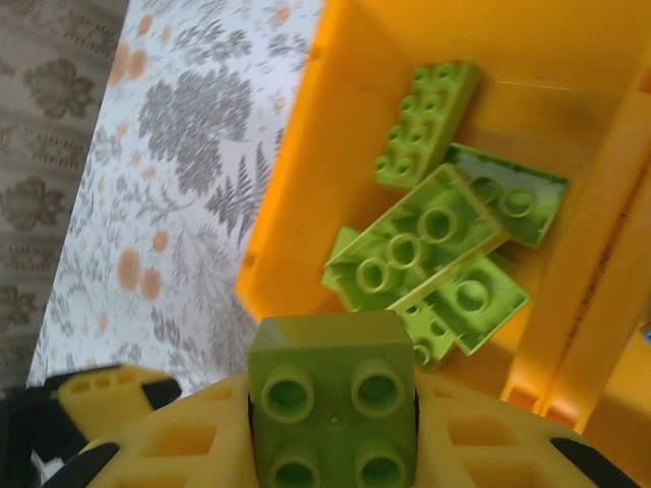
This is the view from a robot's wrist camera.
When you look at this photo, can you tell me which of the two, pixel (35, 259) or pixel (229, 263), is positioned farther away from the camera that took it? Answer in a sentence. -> Pixel (35, 259) is deeper.
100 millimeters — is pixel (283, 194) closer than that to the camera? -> No.
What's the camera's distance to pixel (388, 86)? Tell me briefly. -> Around 187 millimeters.
